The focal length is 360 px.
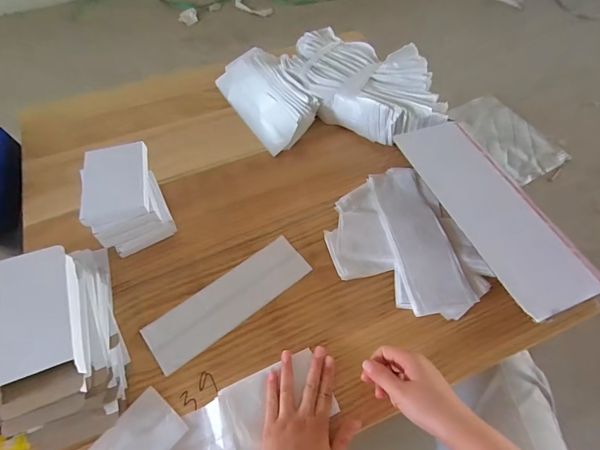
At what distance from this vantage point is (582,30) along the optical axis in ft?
5.375

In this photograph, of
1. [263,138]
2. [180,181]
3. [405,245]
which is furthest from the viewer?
[263,138]

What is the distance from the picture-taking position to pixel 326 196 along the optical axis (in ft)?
2.091

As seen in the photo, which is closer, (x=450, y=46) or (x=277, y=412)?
(x=277, y=412)

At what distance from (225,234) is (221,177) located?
11.0cm

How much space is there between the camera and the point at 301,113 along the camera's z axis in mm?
661

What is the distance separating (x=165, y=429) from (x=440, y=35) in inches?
90.25

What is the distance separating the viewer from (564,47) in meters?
1.693

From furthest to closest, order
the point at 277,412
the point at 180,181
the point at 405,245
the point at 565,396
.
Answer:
the point at 565,396, the point at 180,181, the point at 405,245, the point at 277,412

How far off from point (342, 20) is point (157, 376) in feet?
7.301

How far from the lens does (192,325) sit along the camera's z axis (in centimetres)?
50.6

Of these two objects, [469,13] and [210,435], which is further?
[469,13]

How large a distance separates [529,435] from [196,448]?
40.5 cm

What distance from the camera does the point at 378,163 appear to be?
2.215ft

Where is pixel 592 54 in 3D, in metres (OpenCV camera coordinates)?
(1.290, -0.751, 1.610)

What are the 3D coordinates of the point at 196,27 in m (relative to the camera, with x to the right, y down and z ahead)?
(-0.488, -0.937, 1.728)

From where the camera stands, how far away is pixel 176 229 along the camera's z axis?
586 millimetres

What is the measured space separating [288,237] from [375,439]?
583 millimetres

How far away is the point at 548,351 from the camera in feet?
3.125

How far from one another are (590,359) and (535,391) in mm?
573

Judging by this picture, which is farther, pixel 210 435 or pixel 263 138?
pixel 263 138

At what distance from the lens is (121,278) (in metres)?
0.551

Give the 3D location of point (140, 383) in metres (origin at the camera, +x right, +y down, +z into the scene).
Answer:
(-0.208, 0.206, 0.475)
